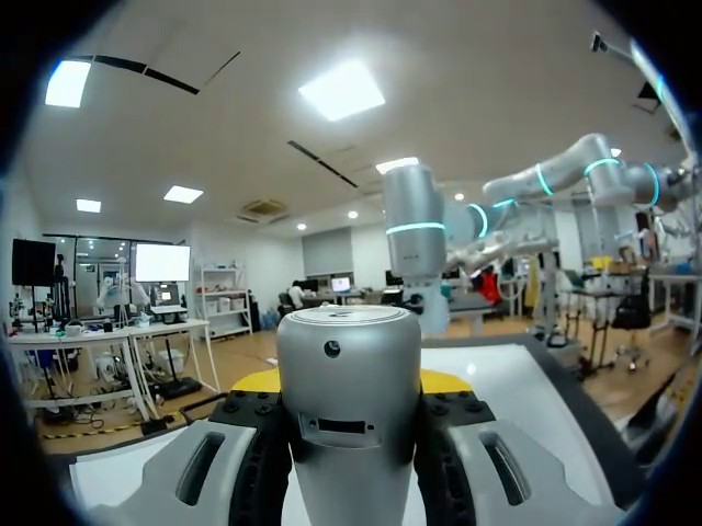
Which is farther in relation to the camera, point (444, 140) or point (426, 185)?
point (444, 140)

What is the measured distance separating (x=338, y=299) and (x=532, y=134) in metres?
5.101

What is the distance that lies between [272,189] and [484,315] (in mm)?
4874

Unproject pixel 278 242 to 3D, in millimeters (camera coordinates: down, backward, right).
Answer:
(-730, -5795, -2039)

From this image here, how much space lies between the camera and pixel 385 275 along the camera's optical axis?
5.152 meters

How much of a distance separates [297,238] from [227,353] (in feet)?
12.694

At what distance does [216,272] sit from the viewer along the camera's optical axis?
14.639ft

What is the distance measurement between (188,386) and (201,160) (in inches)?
103.40

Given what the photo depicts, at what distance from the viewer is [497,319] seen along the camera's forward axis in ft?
12.759

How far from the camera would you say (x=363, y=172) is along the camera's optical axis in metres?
3.317

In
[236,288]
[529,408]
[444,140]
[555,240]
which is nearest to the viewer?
[529,408]

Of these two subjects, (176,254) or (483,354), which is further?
(176,254)

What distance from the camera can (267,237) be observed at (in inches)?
218.80

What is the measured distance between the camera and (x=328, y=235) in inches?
223.76

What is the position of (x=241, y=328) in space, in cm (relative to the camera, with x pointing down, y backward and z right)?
(123.5, -445.9, -245.6)

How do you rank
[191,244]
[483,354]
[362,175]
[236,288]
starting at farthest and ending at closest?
[236,288]
[191,244]
[362,175]
[483,354]

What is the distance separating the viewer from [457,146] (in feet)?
8.418

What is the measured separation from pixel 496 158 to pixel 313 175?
9.187 ft

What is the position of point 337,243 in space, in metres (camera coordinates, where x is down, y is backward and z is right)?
(-0.653, -5.609, -0.464)

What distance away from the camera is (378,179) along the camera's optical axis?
3.554 meters

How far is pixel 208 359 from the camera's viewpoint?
8.909 ft

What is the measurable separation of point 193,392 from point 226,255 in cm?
357.4

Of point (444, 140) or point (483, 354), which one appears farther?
point (444, 140)
